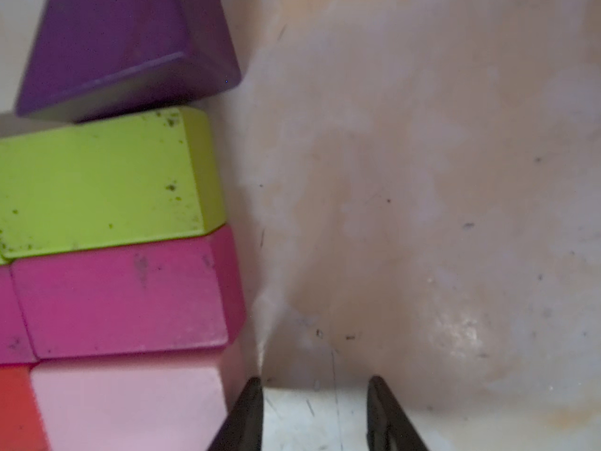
(1) Give me the range from the camera to the pink brick at column 129, row 407. Report lengths in cm. A rough figure will do. Answer in a sentence.
Solution: In this image, the depth of the pink brick at column 129, row 407 is roughly 10 cm.
(2) Camera distance of the surface at column 130, row 112? Report lengths in cm. A rough figure will do. Answer in a sentence.
Solution: The range from the camera to the surface at column 130, row 112 is 8 cm.
(3) Checking: how far is the surface at column 394, row 198 from the pink brick at column 129, row 407? Report lengths in cm. A rough figure will do. Answer in a sentence.
Solution: The distance of the surface at column 394, row 198 from the pink brick at column 129, row 407 is about 10 cm.
(4) At what distance from the camera does the surface at column 556, row 21 appear? Report lengths in cm. A rough figure will do. Answer in a sentence.
Solution: The camera is separated from the surface at column 556, row 21 by 8 cm.
(5) What distance is the surface at column 340, row 44 from the camera at? Report lengths in cm. A rough figure will do. Answer in a sentence.
Solution: The range from the camera to the surface at column 340, row 44 is 8 cm.
(6) Report the depth value at the surface at column 366, row 73. Report lengths in cm. A rough figure will do. Answer in a sentence.
Solution: The distance from the camera to the surface at column 366, row 73 comes out to 8 cm.
(7) how far is it the surface at column 366, row 73 to the surface at column 556, row 21
Report lengths in cm. A rough figure will do. Answer in a sentence.
Solution: The actual distance between the surface at column 366, row 73 and the surface at column 556, row 21 is close to 5 cm.
